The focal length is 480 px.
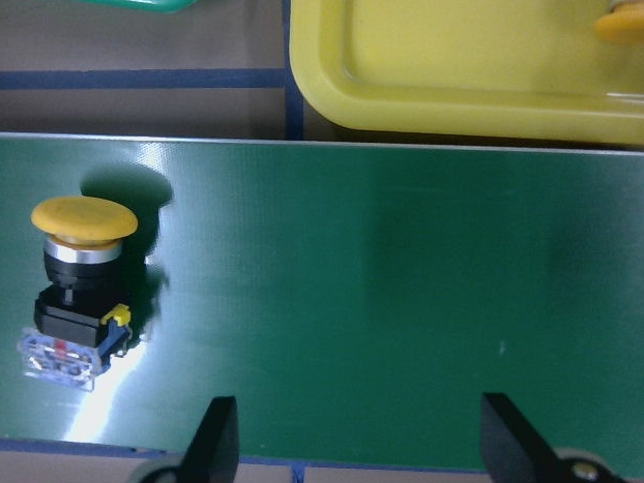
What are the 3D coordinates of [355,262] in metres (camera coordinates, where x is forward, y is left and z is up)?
(0.208, -0.015, -0.009)

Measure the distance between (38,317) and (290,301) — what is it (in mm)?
107

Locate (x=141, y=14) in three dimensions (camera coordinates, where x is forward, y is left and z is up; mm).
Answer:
(257, 97, 122)

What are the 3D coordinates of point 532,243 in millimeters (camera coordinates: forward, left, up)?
(201, -88, -1)

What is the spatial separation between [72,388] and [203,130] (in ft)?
0.485

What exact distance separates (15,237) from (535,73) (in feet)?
0.872

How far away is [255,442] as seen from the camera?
230mm

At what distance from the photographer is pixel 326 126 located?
264mm

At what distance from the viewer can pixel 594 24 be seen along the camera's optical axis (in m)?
0.243

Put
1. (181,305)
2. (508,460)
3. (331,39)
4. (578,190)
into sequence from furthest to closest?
(331,39) → (181,305) → (578,190) → (508,460)

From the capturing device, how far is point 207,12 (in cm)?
25.5

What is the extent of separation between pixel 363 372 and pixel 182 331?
8.5cm

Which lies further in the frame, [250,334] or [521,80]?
[521,80]

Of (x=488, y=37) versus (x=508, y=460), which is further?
(x=488, y=37)

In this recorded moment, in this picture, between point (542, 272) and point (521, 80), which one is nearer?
point (542, 272)

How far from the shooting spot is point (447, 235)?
0.203 meters

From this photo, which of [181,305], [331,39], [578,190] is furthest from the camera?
[331,39]

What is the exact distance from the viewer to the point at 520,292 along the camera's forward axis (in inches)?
8.10

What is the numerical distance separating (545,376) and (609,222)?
0.072m

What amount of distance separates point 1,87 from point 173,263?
163 millimetres

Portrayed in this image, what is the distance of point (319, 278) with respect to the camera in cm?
21.1

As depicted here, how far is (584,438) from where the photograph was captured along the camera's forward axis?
8.56 inches

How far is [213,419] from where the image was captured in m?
0.134
